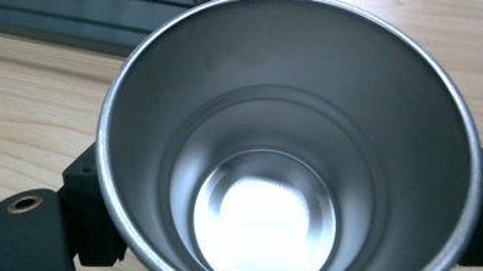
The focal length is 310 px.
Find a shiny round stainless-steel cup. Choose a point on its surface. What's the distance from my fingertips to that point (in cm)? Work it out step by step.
Where the fingertips would meet: at (271, 127), depth ≈ 11.2 cm
Shiny round stainless-steel cup: at (317, 96), depth ≈ 9.0 cm
Forward = object depth - fingertip depth = 9.0 - 11.2 = -2.2 cm
Right of the fingertips ≈ 1.2 cm
Down from the fingertips ≈ -1.0 cm
Distance = √(forward² + right² + down²) = √((-2.2)² + 1.2² + (-1.0)²) = 2.7 cm
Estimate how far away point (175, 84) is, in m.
0.078
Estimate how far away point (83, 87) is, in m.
0.195
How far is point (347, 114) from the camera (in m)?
0.087
